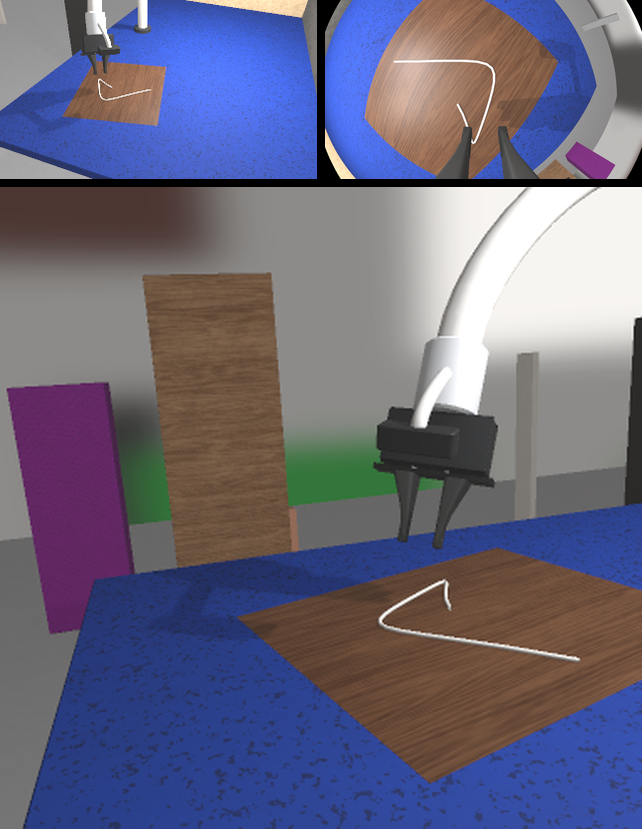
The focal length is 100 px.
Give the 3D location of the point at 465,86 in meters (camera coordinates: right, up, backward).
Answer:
(-0.029, 0.004, -0.160)

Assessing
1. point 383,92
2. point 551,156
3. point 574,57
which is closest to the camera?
point 383,92

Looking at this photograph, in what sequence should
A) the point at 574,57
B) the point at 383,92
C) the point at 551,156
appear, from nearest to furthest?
the point at 383,92 → the point at 574,57 → the point at 551,156

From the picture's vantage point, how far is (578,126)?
137.7 centimetres

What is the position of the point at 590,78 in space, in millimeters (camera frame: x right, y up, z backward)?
(333, 34, -205)

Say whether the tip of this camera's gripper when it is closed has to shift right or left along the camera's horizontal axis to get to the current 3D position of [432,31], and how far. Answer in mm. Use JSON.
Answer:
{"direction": "left", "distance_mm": 87}

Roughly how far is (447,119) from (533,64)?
178 millimetres

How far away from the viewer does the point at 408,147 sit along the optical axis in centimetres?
15.6

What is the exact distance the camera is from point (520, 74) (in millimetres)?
170

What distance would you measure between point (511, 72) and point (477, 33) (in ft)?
0.285

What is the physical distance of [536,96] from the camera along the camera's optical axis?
0.587 ft

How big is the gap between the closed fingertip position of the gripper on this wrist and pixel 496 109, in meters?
0.068

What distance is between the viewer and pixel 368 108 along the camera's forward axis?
13.4 centimetres

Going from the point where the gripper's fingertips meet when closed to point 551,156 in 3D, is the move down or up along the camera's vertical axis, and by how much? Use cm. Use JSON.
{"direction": "down", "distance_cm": 117.8}

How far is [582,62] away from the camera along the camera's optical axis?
19.3 cm

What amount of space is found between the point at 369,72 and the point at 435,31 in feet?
0.596

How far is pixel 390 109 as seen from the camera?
0.145 m

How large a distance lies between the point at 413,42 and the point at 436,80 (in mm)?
84

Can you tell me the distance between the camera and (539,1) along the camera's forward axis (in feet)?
0.531

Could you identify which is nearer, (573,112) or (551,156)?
(573,112)

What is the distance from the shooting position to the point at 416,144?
15.8 centimetres

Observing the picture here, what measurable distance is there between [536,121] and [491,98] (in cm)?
10.7

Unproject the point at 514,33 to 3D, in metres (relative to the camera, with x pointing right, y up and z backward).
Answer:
(0.055, 0.099, -0.162)

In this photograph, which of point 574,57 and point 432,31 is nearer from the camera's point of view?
point 432,31

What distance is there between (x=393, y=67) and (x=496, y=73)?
185mm

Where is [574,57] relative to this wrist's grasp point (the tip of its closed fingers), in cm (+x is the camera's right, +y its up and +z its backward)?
(23.0, 12.5, -8.0)
